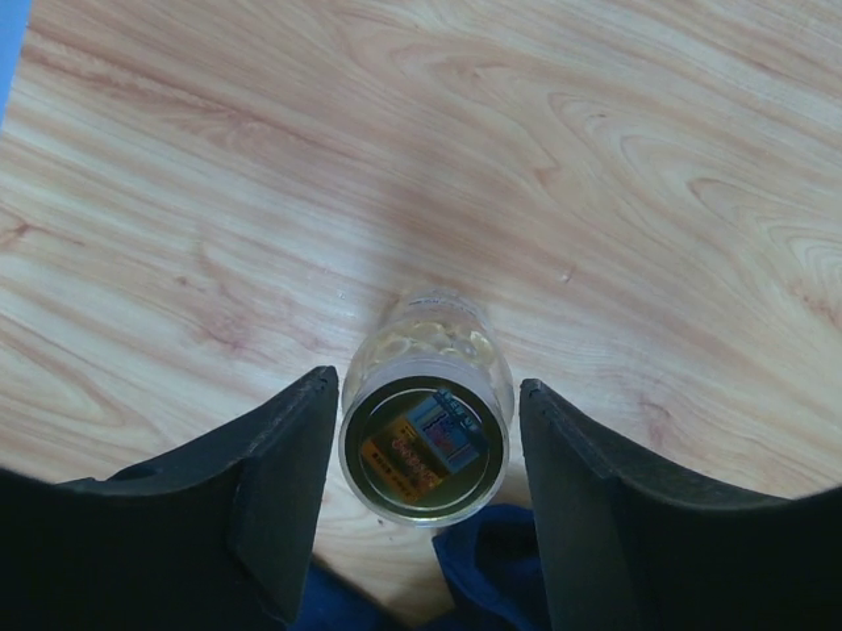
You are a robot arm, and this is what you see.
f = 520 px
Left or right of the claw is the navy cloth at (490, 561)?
right
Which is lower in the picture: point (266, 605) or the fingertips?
point (266, 605)
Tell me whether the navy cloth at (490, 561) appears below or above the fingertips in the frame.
below
